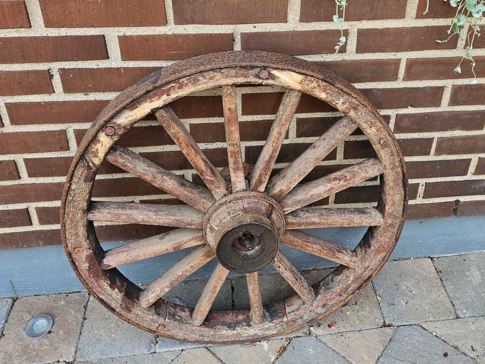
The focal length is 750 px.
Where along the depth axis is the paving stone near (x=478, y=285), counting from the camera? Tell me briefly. Roughly 6.1 feet from the viewpoint.
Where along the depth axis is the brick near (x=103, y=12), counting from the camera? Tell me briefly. Roughly 5.1 feet from the viewpoint.
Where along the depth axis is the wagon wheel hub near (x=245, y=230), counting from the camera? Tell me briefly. Roughly 5.1 feet from the viewpoint.
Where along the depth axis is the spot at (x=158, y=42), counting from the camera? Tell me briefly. Roughly 5.2 feet from the viewpoint.
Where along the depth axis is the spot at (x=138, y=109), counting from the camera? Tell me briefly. Roughly 4.9 feet from the viewpoint.
